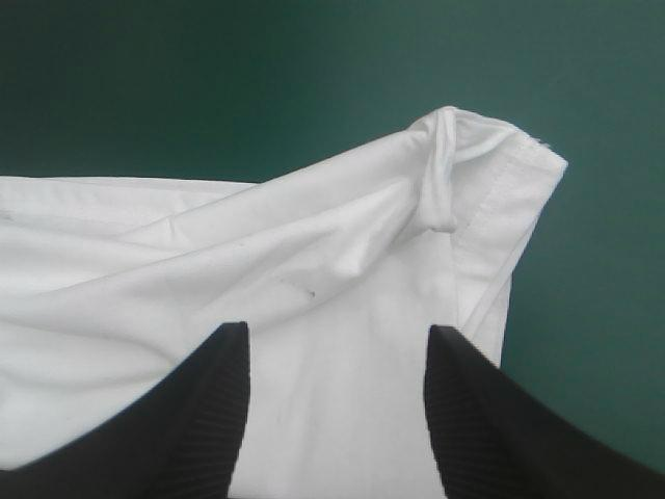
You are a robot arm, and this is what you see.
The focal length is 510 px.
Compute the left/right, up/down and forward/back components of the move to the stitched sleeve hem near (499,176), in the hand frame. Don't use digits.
Right by seventy-eight millimetres, up by eight millimetres, forward by one hundred thirty-six millimetres.
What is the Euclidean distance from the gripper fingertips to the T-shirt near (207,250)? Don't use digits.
One hundred fifty-four millimetres.
